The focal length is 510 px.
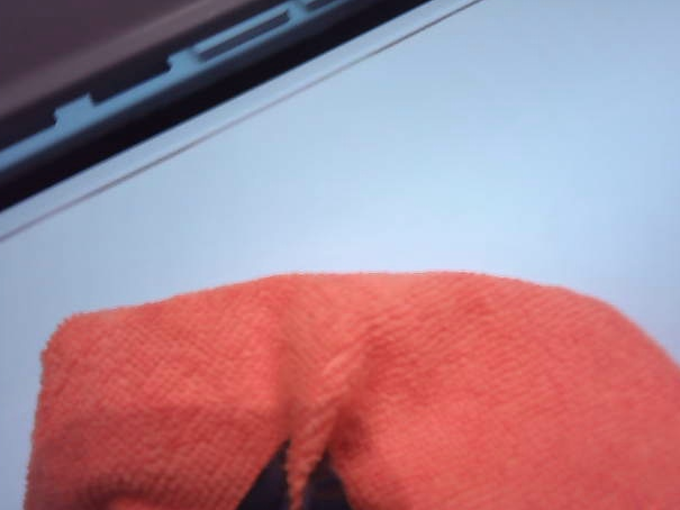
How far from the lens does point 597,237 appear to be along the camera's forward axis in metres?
0.16

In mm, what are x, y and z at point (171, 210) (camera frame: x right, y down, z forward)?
(-63, -17, 192)

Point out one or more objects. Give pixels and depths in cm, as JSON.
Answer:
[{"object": "cloth", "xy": [364, 407], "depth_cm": 10.2}]

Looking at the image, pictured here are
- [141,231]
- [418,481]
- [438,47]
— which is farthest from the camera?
[438,47]

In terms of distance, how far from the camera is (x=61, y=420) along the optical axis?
0.10 metres

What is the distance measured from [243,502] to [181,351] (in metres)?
0.04

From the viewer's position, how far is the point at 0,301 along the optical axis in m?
0.18

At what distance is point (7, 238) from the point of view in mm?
196

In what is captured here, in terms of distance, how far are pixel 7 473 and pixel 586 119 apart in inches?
8.73

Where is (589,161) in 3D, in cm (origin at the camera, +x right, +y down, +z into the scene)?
(8.7, -3.3, 17.7)

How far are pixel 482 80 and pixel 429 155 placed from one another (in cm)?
4.4

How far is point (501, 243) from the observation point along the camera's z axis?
165 millimetres

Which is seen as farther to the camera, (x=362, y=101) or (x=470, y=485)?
(x=362, y=101)

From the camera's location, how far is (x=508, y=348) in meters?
0.11

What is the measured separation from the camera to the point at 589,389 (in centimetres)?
10.7

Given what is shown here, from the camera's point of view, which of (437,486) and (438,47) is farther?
(438,47)

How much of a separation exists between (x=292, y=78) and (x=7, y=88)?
13.7 cm

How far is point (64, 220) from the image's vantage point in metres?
0.20
